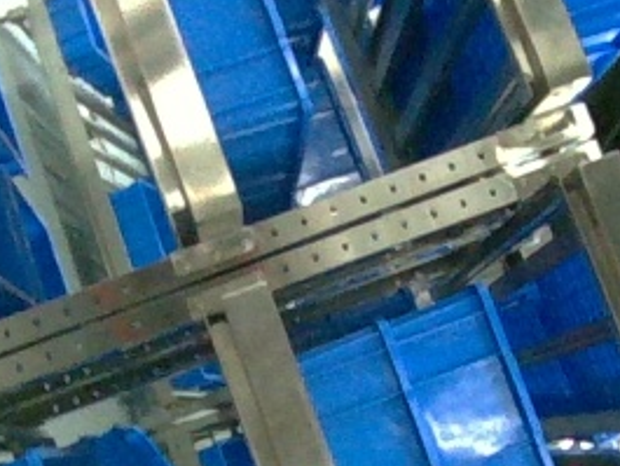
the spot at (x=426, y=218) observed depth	5 ft
